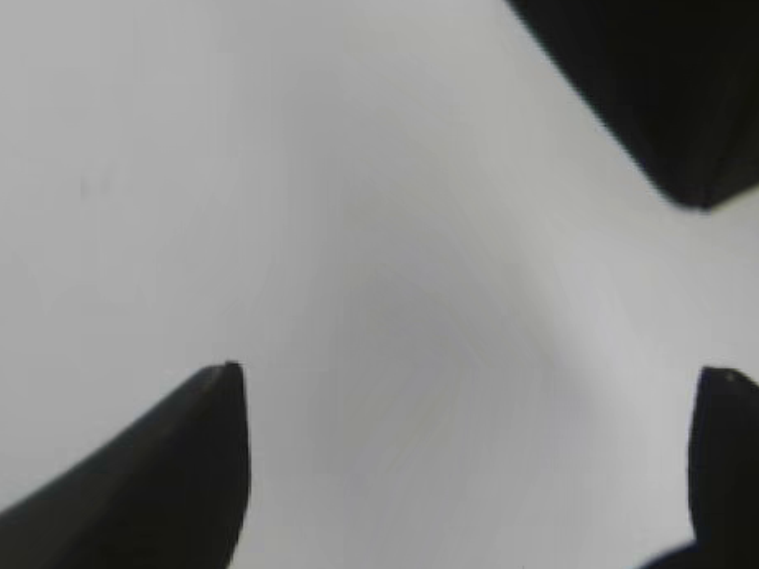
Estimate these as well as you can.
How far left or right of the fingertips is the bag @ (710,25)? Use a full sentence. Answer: To line the gripper up with the bag @ (710,25), it needs to move 10.7 cm to the right.
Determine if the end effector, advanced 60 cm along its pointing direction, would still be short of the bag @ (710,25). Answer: no
